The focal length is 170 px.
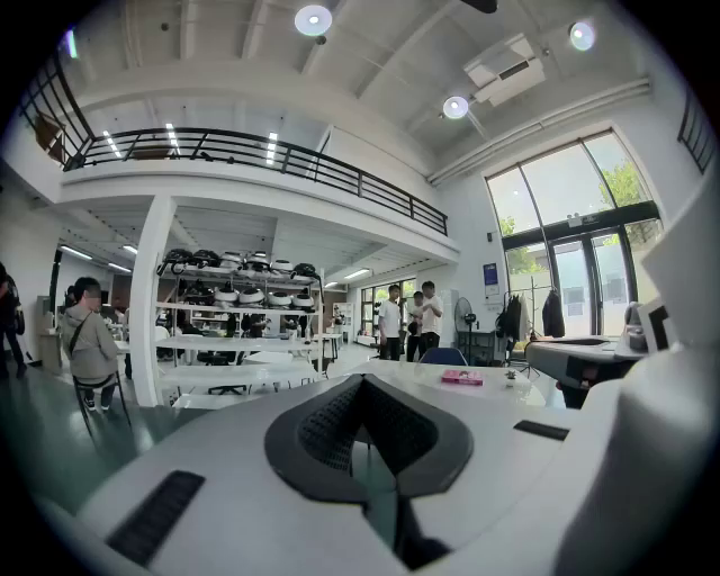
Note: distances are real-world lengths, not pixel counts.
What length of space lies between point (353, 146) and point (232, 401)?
5428 millimetres

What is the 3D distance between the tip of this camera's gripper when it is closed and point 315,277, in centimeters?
217.5

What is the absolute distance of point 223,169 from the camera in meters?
1.510

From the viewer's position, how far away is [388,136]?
11.680 feet

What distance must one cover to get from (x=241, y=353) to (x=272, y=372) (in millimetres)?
960

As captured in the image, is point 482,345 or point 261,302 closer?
point 261,302

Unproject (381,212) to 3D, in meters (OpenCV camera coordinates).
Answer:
(0.376, -1.319, 2.706)

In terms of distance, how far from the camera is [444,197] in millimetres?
4420

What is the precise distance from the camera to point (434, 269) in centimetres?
465.9

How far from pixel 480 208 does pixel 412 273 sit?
2.762m

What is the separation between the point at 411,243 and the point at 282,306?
2.496 meters

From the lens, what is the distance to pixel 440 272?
448.8 centimetres

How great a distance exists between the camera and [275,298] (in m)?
2.048

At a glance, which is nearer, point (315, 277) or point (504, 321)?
point (315, 277)

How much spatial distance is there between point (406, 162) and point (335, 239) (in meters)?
3.089

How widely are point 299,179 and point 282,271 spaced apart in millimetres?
1301

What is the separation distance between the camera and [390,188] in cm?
338.7

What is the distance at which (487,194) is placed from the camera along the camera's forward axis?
3338mm

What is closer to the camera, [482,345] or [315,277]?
[315,277]

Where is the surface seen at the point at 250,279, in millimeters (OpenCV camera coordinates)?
(-1367, -131, 1912)

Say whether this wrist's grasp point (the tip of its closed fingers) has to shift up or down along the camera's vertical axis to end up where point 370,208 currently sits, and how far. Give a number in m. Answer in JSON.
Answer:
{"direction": "up", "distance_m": 1.374}

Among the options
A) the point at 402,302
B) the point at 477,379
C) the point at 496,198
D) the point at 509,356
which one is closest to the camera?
the point at 477,379

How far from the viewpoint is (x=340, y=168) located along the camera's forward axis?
2.833 m

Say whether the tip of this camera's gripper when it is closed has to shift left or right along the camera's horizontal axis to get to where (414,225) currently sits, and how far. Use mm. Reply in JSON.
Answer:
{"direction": "right", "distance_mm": 1063}

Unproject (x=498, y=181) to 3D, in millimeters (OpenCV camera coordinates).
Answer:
(3571, -2786, 3187)

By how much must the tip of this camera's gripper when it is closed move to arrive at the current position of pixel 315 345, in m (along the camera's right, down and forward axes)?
(-0.583, 0.679, 2.010)

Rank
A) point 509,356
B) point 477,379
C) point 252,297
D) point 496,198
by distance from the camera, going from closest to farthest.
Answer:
point 477,379
point 252,297
point 509,356
point 496,198
